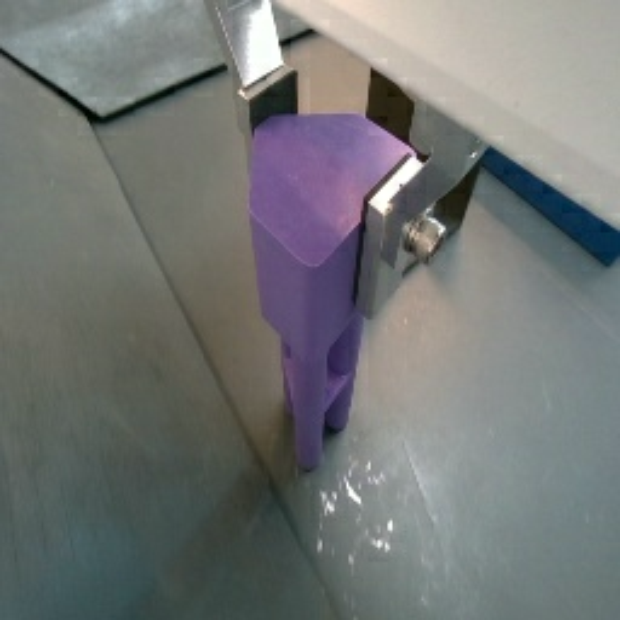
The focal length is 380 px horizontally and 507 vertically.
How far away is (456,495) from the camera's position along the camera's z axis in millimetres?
222

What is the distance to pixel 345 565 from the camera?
0.205m

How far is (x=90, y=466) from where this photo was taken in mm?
157

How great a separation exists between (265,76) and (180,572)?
148 mm

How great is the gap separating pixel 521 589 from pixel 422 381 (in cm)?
10.1

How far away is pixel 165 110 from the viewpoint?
15.77 inches

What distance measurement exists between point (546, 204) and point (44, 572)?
1.244 feet

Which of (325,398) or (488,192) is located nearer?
(325,398)

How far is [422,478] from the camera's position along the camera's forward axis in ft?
0.742

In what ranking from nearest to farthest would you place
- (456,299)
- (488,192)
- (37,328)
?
(37,328) → (456,299) → (488,192)

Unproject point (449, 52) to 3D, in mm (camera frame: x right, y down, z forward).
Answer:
(27, -36, 69)

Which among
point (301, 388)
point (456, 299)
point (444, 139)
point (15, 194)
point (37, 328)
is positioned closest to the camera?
point (444, 139)

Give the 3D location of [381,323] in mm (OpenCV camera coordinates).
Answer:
(57, 7, 277)

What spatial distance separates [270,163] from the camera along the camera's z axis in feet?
0.409

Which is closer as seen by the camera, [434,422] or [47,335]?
[47,335]

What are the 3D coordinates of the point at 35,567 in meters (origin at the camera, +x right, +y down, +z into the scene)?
(-0.089, 0.064, 0.124)

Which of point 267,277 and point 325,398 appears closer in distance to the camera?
point 267,277

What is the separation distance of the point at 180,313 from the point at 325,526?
0.144 meters

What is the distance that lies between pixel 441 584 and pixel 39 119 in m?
0.395

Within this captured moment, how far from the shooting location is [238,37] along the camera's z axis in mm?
124

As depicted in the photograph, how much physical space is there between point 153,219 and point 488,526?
302 mm

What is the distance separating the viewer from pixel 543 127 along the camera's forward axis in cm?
6.3

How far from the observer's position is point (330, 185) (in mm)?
120
